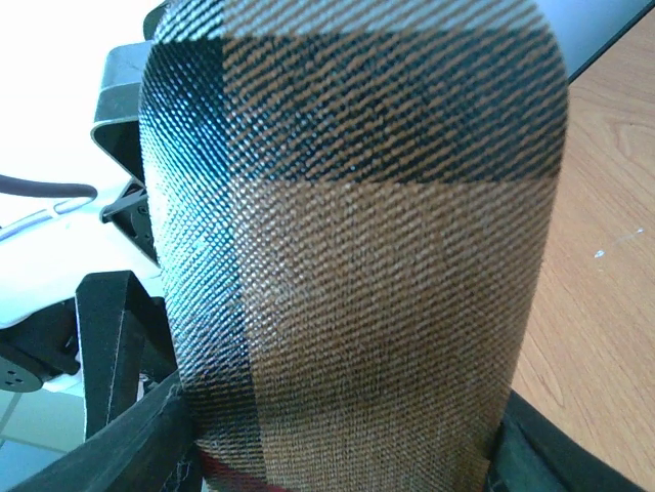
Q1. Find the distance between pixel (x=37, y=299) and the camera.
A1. 0.283 metres

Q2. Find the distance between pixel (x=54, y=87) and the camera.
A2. 0.498 metres

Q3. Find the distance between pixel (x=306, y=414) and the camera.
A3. 0.066 metres

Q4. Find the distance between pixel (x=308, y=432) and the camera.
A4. 0.067 metres

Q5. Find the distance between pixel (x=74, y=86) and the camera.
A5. 0.497 metres

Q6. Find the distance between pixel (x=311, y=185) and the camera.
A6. 0.054 metres

